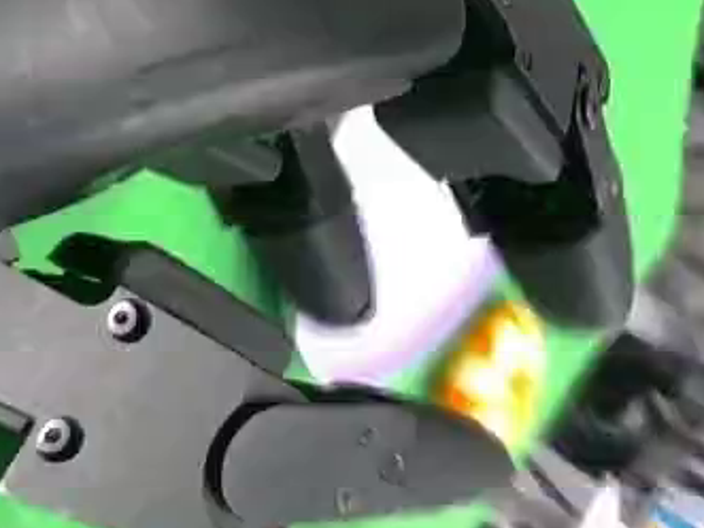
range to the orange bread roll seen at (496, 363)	54.1 centimetres
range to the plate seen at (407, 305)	41.9 centimetres
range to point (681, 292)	347.0 centimetres
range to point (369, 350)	40.3 centimetres
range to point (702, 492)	387.7 centimetres
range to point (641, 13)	55.8 centimetres
